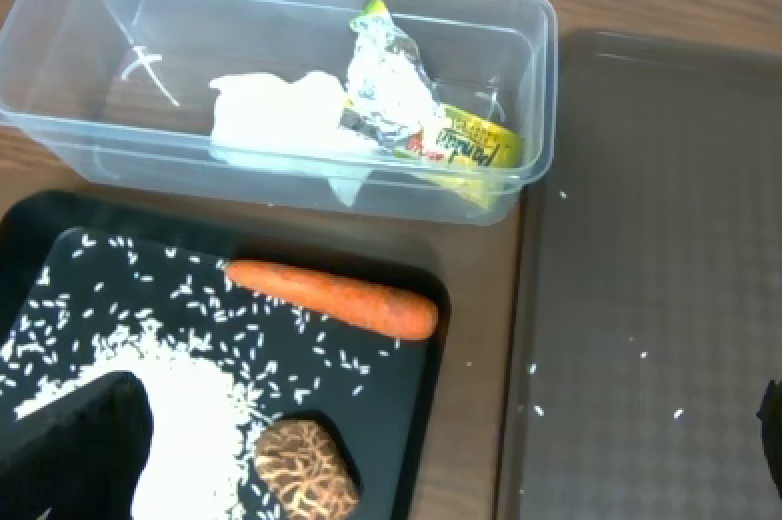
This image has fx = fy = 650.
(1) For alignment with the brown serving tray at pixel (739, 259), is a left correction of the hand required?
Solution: no
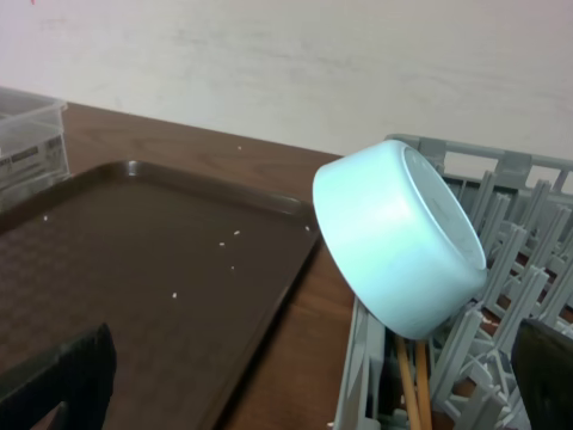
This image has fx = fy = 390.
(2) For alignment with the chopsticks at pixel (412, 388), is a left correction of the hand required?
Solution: no
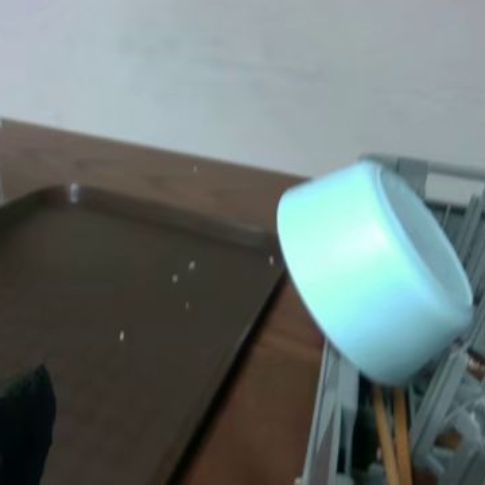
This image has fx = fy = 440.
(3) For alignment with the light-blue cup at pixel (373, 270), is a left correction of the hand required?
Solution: no
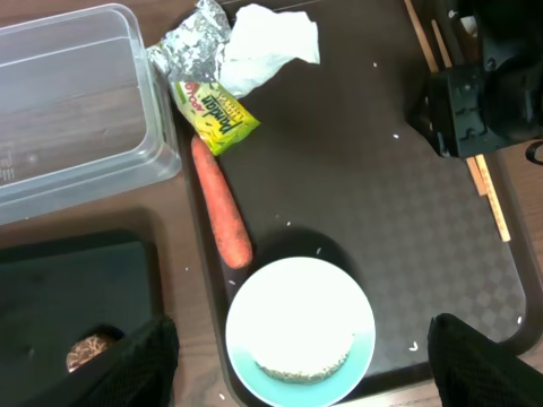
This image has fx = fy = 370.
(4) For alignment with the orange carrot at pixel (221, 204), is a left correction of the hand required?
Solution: yes
